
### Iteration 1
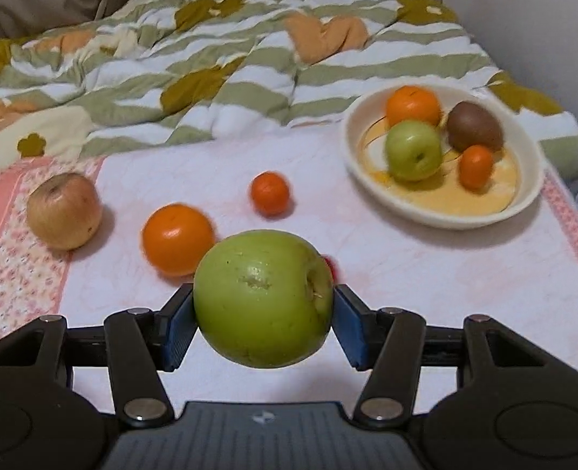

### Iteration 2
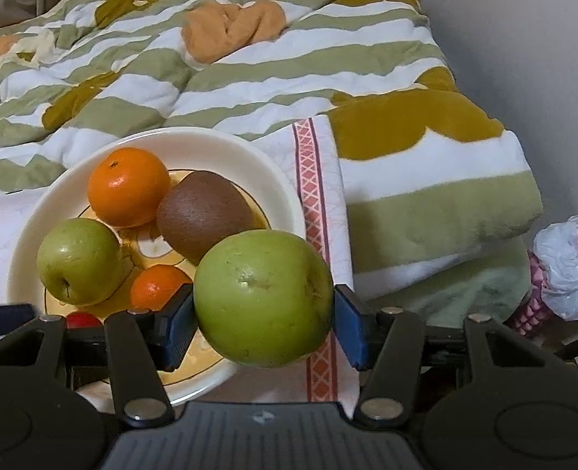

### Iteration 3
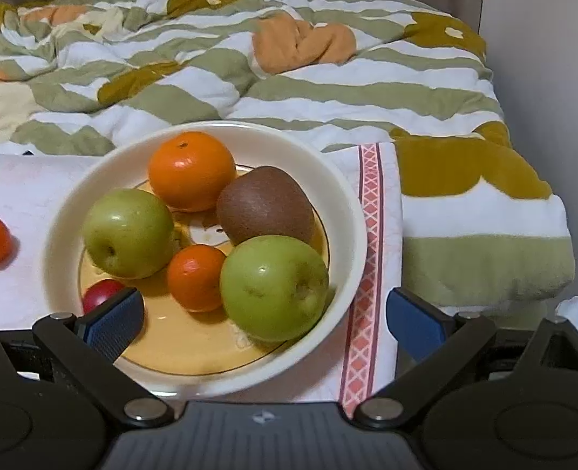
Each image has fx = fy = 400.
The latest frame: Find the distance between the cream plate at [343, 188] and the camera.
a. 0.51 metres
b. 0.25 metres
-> b
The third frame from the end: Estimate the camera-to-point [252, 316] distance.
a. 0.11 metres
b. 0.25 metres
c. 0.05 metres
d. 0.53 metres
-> a
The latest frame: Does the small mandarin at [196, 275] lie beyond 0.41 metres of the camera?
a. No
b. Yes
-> a
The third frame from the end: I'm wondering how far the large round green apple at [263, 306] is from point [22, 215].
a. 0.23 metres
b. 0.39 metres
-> b
